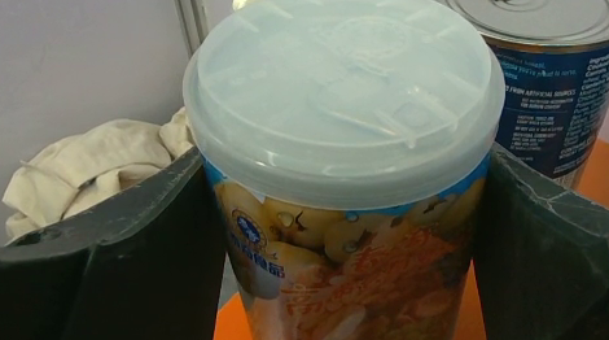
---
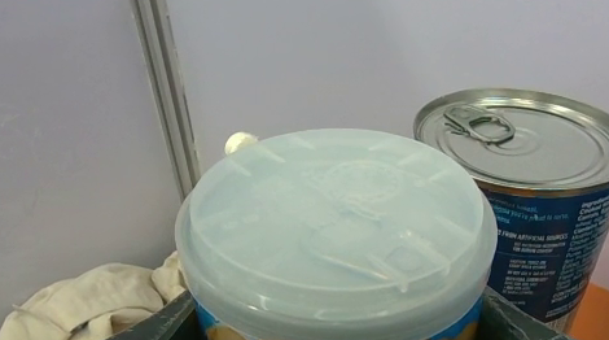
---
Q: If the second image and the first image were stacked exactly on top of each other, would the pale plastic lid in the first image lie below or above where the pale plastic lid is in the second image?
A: above
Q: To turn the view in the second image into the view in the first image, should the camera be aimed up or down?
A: down
